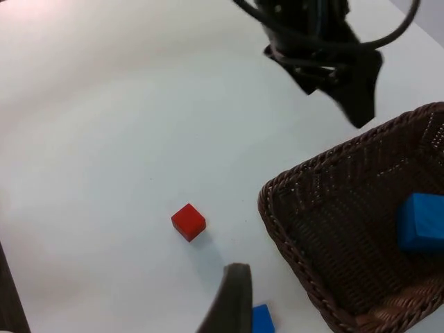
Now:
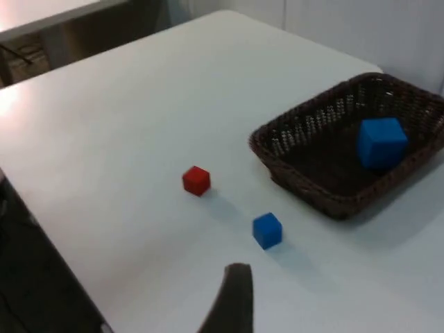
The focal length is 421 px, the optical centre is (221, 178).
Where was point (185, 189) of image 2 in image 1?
[174, 227]
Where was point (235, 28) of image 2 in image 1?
out of view
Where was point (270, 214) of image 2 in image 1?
[266, 307]
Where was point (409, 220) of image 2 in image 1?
out of view
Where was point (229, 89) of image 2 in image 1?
[260, 67]
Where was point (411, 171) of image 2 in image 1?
out of view
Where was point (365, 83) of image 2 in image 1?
[434, 118]
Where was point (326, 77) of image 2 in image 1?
[388, 69]
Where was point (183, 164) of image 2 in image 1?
[180, 184]
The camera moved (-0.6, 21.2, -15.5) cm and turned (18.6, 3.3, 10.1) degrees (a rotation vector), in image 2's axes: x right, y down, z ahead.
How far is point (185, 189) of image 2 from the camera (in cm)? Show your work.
Match in image 1: (174, 227)
Lens distortion: small
With the camera's turn undone = (174, 227) rotated by (-18.6, -3.3, -10.1) degrees = (166, 388)
Disparity in y = 388 - 189 = 199 px
Pixels from centre = 388 - 178 = 210 px
Depth = (focal length * move down - pixels from centre * move ahead) / disparity = (421 * 21.2 - 210 * (-15.5)) / 199 = (8925.2 - (-3255)) / 199 = 12180.2 / 199 = 61.2 cm
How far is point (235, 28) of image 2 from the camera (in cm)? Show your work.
Match in image 1: out of view, so can't triangulate
Estimated depth ~ 103.2 cm
